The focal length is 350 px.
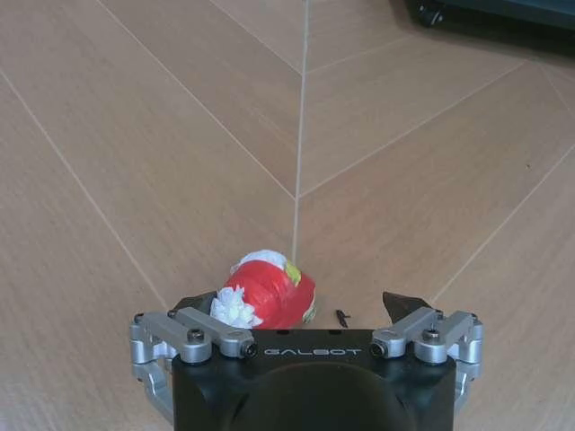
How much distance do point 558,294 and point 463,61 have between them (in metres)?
0.374

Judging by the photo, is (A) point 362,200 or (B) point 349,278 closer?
(B) point 349,278

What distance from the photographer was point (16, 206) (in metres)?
0.252

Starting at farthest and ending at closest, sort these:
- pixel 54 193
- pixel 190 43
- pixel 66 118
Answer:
pixel 190 43 > pixel 66 118 > pixel 54 193

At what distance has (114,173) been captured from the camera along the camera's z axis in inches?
11.26

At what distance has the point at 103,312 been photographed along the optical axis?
227mm

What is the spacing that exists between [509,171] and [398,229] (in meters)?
0.187

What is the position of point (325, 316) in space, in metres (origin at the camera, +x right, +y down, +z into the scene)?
(0.031, 0.071, 0.254)

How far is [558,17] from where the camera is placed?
20.15 inches

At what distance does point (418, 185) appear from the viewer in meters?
0.346

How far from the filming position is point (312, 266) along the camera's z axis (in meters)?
0.275

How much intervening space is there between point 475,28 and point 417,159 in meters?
0.392

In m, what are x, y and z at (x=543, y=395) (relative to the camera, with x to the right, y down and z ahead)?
(0.183, 0.125, 0.246)

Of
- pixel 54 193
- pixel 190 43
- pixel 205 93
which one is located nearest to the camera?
pixel 54 193

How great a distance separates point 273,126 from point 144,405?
0.864 ft

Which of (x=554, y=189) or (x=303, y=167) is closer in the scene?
(x=303, y=167)

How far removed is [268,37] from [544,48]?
1.628ft

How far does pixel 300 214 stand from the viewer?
0.299 m

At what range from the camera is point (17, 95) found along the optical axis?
0.315 metres

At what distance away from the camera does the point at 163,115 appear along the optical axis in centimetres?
33.6

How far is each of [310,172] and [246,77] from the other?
5.84 inches

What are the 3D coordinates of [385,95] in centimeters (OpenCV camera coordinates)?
(12.5, -14.9, 42.6)
